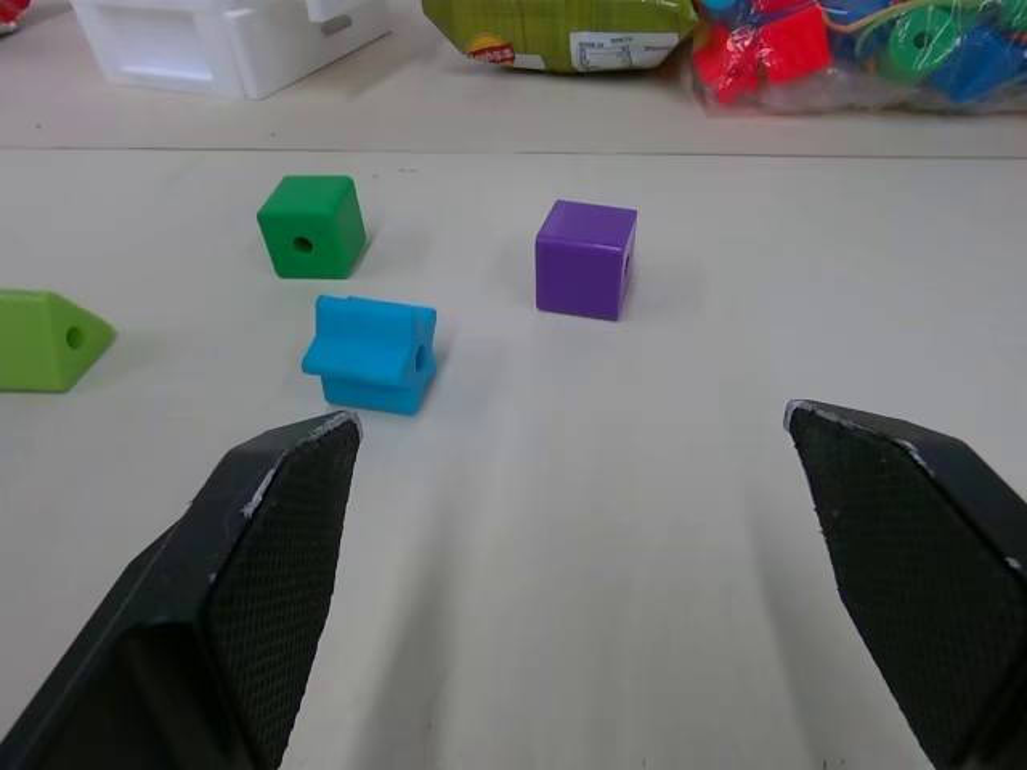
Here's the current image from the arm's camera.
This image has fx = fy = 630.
Query: Quick check: the purple block at (586, 241) wider than 2 centimetres? (yes/no)
Result: yes
Query: What would you say the width of the blue block at (373, 353) is? Roughly is fine. Spell it out.
Result: four centimetres
Query: Range to the blue block at (373, 353)? Roughly is fine. Spell it out.
Result: seventeen centimetres
Query: What is the distance between the camera and the purple block at (586, 241)? Roughly is fine. Spell it out.
Result: twenty centimetres
